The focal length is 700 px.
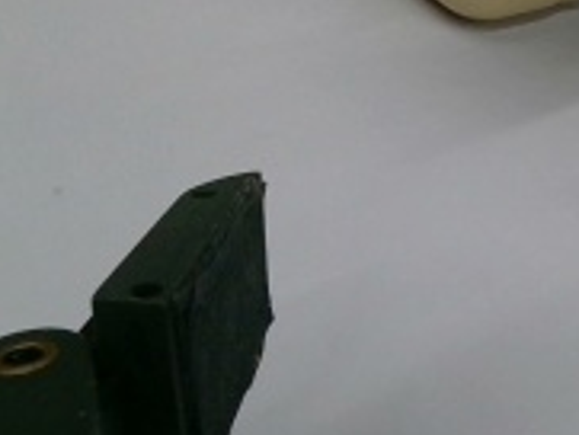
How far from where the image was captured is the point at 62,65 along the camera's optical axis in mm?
252

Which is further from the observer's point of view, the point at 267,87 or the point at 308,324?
the point at 267,87

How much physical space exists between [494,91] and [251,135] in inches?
3.54

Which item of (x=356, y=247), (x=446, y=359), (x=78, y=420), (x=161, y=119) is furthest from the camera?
(x=161, y=119)

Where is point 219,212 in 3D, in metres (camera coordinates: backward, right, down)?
(-0.094, -0.009, -0.001)

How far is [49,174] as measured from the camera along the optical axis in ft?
0.707

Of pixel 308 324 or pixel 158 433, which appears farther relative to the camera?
pixel 308 324

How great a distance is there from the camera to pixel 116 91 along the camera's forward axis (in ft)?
0.796

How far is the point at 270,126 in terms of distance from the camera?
0.758 feet

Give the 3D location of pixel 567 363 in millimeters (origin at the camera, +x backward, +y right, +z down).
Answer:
(-167, 71, 37)

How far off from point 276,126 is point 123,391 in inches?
6.32

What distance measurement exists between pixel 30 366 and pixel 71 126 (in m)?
0.165

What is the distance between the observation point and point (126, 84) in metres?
0.245

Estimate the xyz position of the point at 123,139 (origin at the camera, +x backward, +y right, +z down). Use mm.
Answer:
(-227, -49, -24)

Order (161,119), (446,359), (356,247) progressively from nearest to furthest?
(446,359)
(356,247)
(161,119)

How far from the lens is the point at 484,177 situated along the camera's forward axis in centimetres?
21.4

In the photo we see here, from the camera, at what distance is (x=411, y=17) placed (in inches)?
10.95

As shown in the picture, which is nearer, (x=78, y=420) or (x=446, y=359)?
(x=78, y=420)

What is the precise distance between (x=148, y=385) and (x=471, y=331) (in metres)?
0.116

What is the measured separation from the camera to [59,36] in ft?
0.868

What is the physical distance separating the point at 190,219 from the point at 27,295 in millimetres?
106

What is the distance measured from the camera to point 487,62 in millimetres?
258

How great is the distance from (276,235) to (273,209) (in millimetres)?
10
